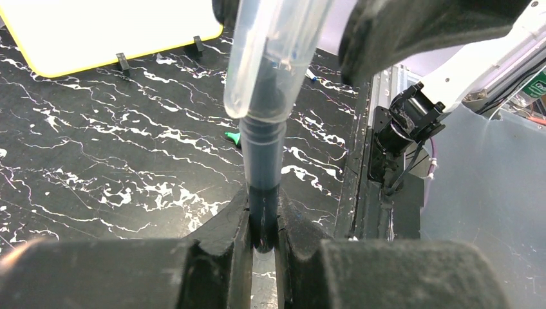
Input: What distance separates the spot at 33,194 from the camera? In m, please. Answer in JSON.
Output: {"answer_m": 0.378}
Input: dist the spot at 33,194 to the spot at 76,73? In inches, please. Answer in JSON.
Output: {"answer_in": 9.4}
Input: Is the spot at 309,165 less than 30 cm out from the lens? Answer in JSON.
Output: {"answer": false}
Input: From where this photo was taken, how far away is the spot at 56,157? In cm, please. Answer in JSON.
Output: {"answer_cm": 41.2}
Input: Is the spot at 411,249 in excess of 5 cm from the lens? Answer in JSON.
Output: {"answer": false}
